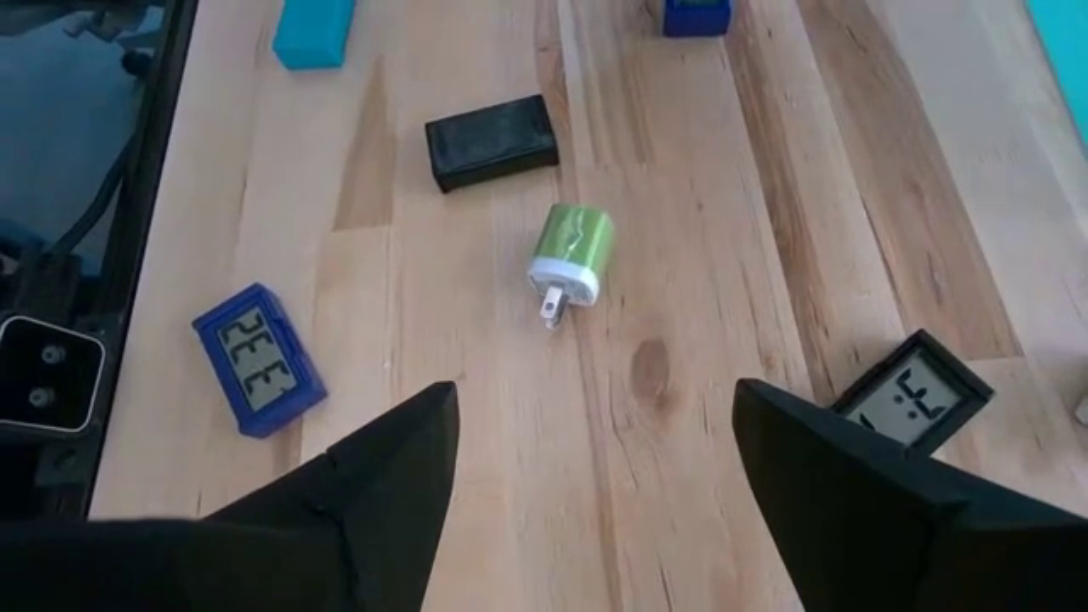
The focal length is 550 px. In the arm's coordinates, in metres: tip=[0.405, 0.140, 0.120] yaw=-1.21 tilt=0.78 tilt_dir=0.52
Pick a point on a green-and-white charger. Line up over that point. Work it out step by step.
Green-and-white charger: pixel (570, 252)
Where the gripper would land: (629, 474)
Gap right in the image: about -0.019 m
Gap up in the image: about 0.085 m
Image right, in the arm's axes = (cos(yaw), sin(yaw)) = (cos(-1.21), sin(-1.21)) = (0.353, -0.936)
Image up, in the arm's axes = (-sin(yaw), cos(yaw)) = (0.936, 0.353)
Move = gap right * image right + gap up * image up = -0.019 * (0.353, -0.936) + 0.085 * (0.936, 0.353) = (0.073, 0.048) m
Goal = tip + move = (0.405, 0.140) + (0.073, 0.048) = (0.478, 0.188) m
Distance to move = sqrt(0.073^2 + 0.048^2) = 0.087 m
Lined up before moving (within 0.02 m)? 0.087 >= 0.02, so no
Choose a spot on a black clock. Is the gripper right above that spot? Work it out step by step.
Black clock: pixel (912, 395)
Where the gripper would land: (629, 474)
Gap right in the image: about 0.112 m
Gap up in the image: about 0.027 m
Image right, in the arm's axes = (cos(yaw), sin(yaw)) = (cos(-1.21), sin(-1.21)) = (0.353, -0.936)
Image up, in the arm's axes = (-sin(yaw), cos(yaw)) = (0.936, 0.353)
Move = gap right * image right + gap up * image up = 0.112 * (0.353, -0.936) + 0.027 * (0.936, 0.353) = (0.065, -0.095) m
Goal = tip + move = (0.405, 0.140) + (0.065, -0.095) = (0.470, 0.045) m
Distance to move = sqrt(0.065^2 + (-0.095)^2) = 0.115 m
Lined up (within 0.02 m)? 0.115 >= 0.02, so no
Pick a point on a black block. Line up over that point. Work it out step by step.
Black block: pixel (490, 140)
Where the gripper would land: (629, 474)
Gap right in the image: about -0.059 m
Gap up in the image: about 0.157 m
Image right, in the arm's axes = (cos(yaw), sin(yaw)) = (cos(-1.21), sin(-1.21)) = (0.353, -0.936)
Image up, in the arm's axes = (-sin(yaw), cos(yaw)) = (0.936, 0.353)
Move = gap right * image right + gap up * image up = -0.059 * (0.353, -0.936) + 0.157 * (0.936, 0.353) = (0.126, 0.111) m
Goal = tip + move = (0.405, 0.140) + (0.126, 0.111) = (0.531, 0.251) m
Distance to move = sqrt(0.126^2 + 0.111^2) = 0.168 m
Lined up before moving (within 0.02 m)? 0.168 >= 0.02, so no
